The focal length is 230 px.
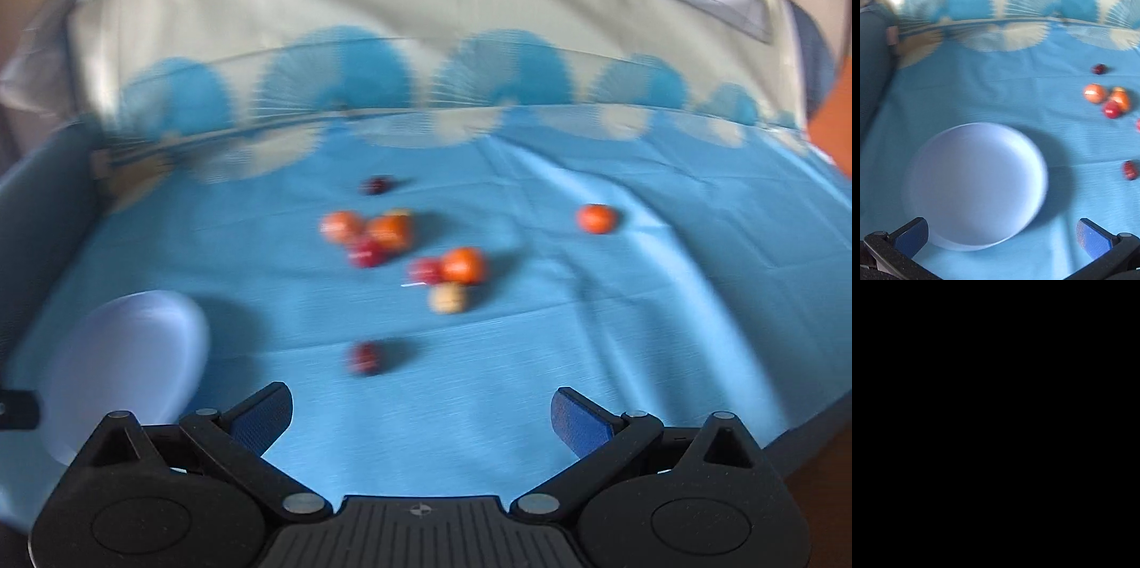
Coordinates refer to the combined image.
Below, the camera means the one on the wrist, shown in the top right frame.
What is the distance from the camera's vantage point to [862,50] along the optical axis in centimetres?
43.2

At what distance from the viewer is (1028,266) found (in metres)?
0.253

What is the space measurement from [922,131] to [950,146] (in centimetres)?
8.0

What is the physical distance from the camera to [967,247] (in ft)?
0.817

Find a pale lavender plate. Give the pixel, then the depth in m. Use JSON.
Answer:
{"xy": [937, 205], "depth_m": 0.303}

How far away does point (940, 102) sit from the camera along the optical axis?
443 millimetres

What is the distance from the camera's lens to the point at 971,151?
0.356 meters

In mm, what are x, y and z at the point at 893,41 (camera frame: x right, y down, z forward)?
(-295, -282, 545)

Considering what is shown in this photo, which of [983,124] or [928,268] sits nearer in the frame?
[928,268]

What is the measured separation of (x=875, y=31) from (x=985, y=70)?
0.319 metres

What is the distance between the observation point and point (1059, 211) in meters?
0.293

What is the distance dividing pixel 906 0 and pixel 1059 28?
1.401 ft

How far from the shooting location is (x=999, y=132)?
0.357m

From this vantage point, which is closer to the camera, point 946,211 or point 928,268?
point 928,268

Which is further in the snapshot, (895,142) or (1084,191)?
(895,142)

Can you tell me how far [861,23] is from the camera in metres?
0.459

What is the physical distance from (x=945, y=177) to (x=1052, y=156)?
0.169 m

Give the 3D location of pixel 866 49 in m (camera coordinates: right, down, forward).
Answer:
(-0.316, -0.225, 0.443)
